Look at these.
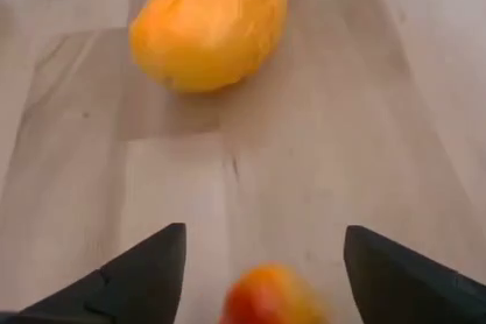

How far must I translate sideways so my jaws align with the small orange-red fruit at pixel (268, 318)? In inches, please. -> 0.1 inches to the left
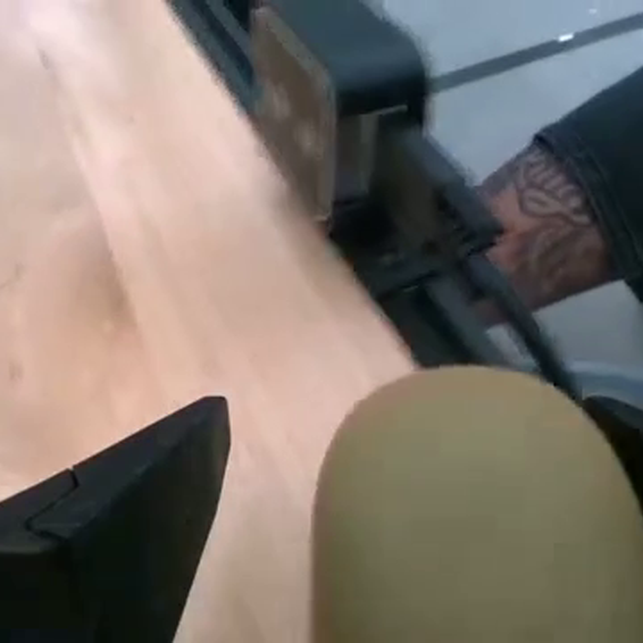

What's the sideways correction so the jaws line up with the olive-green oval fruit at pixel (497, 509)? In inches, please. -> 0.3 inches to the right
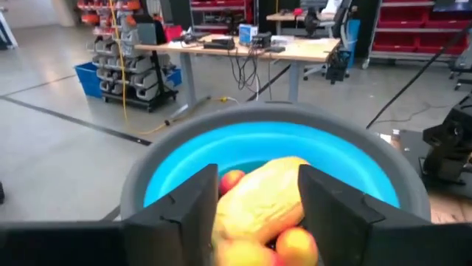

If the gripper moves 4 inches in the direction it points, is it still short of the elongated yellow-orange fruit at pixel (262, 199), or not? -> no
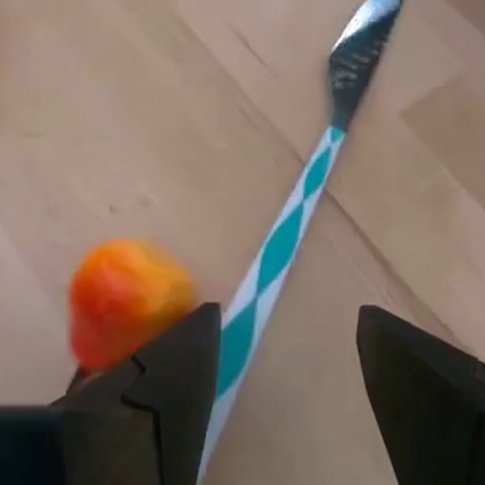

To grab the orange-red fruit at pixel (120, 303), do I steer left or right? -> left
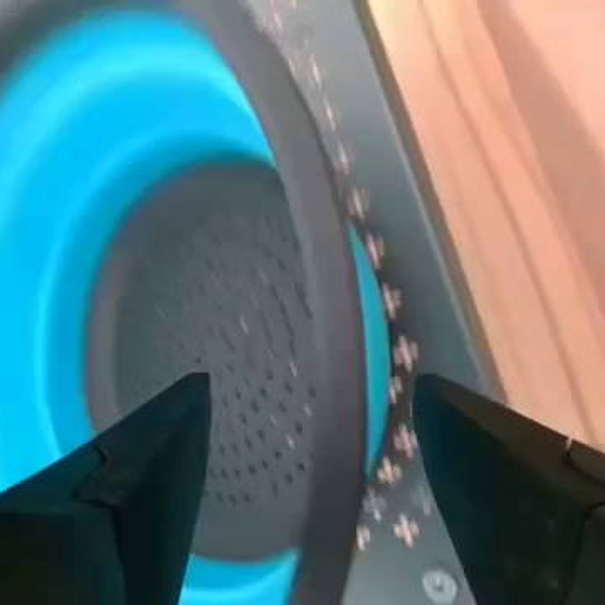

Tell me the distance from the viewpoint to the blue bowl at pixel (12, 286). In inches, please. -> 8.1 inches
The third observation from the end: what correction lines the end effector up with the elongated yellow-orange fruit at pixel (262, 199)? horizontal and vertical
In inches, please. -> 0.3 inches to the right and 2.1 inches down
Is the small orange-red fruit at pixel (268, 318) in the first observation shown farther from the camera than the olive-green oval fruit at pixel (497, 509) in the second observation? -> yes
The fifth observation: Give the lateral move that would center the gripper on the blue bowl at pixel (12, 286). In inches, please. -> 4.2 inches to the left
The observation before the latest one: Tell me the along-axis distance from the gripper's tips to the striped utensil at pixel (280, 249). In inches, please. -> 1.4 inches
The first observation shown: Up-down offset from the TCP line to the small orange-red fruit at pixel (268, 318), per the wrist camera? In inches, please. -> 0.6 inches down
